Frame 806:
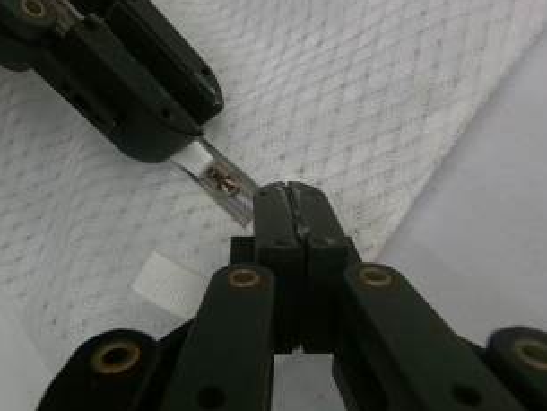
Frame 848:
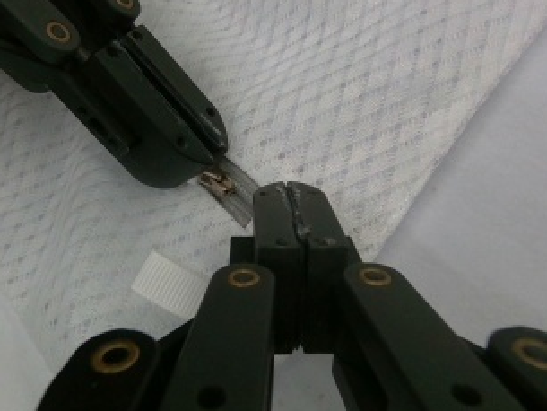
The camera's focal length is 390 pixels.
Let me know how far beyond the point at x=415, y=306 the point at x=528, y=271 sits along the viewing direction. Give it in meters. 0.040
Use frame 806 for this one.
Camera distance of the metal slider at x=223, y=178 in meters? 0.119
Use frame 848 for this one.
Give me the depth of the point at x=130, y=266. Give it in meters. 0.115
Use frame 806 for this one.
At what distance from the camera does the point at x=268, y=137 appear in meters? 0.125
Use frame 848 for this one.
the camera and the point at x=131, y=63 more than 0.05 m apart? Yes
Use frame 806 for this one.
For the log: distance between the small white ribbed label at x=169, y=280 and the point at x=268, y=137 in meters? 0.054
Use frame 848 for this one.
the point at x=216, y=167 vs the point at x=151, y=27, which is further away point at x=151, y=27
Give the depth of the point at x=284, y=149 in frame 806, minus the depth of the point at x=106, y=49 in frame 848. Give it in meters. 0.032
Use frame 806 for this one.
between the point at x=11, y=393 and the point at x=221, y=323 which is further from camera point at x=11, y=393
